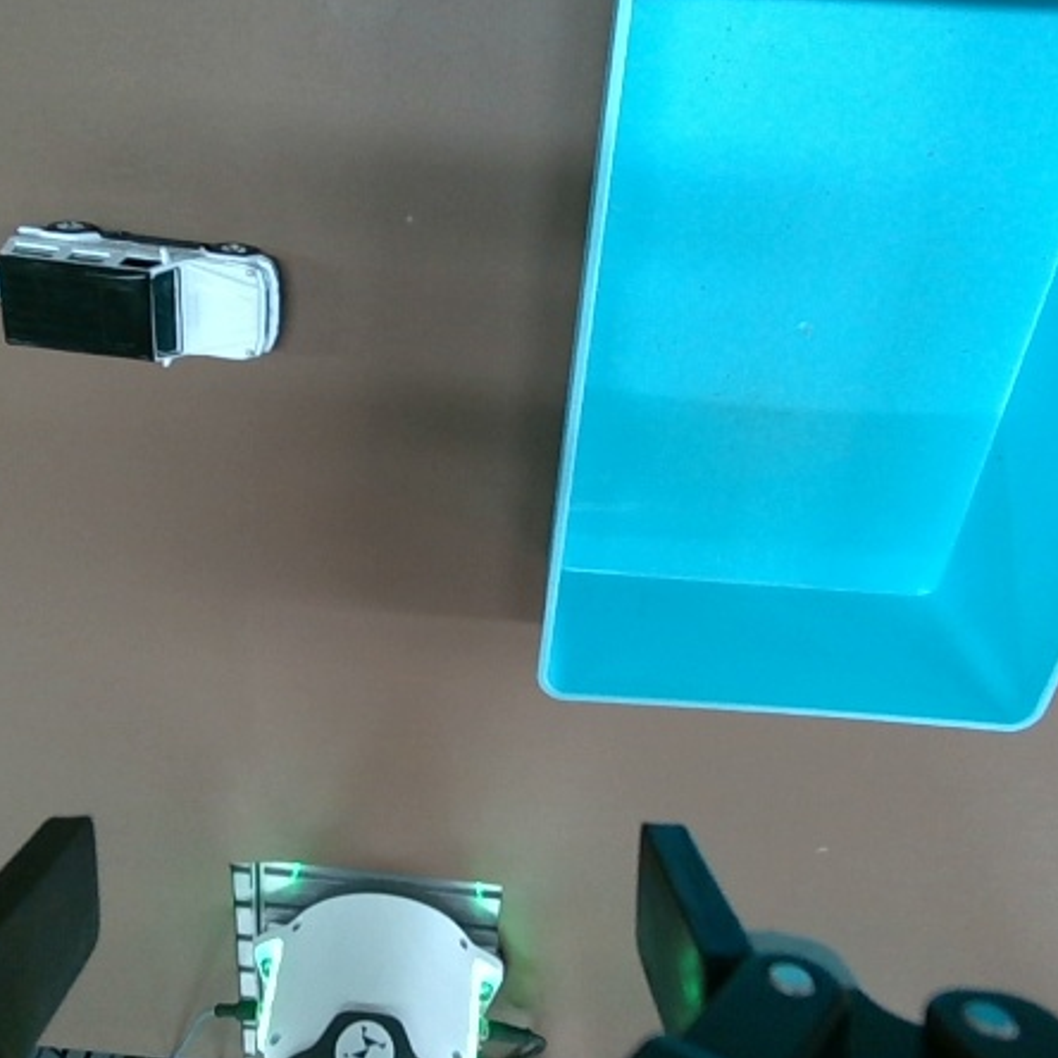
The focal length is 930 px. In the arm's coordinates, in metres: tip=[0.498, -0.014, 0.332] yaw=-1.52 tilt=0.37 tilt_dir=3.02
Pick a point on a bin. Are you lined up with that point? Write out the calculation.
Bin: pixel (835, 296)
Where the gripper would land: (450, 322)
Error right in the picture ≈ 0.186 m
Error up in the picture ≈ 0.016 m
Picture right, in the arm's axes = (cos(yaw), sin(yaw)) = (cos(-1.52), sin(-1.52)) = (0.051, -0.999)
Picture up, in the arm's axes = (-sin(yaw), cos(yaw)) = (0.999, 0.051)
Move = error right × picture right + error up × picture up = 0.186 × (0.051, -0.999) + 0.016 × (0.999, 0.051) = (0.025, -0.185) m
New position = tip + move = (0.498, -0.014) + (0.025, -0.185) = (0.523, -0.199) m
Length of the move = √(0.025² + (-0.185)²) = 0.187 m
Lined up (within 0.02 m)? 0.187 ≥ 0.02, so no
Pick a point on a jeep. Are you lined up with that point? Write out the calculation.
Jeep: pixel (137, 301)
Where the gripper would land: (450, 322)
Error right in the picture ≈ -0.138 m
Error up in the picture ≈ 0.024 m
Picture right, in the arm's axes = (cos(yaw), sin(yaw)) = (cos(-1.52), sin(-1.52)) = (0.051, -0.999)
Picture up, in the arm's axes = (-sin(yaw), cos(yaw)) = (0.999, 0.051)
Move = error right × picture right + error up × picture up = -0.138 × (0.051, -0.999) + 0.024 × (0.999, 0.051) = (0.017, 0.139) m
New position = tip + move = (0.498, -0.014) + (0.017, 0.139) = (0.515, 0.125) m
Length of the move = √(0.017² + 0.139²) = 0.140 m
Lined up (within 0.02 m)? 0.140 ≥ 0.02, so no
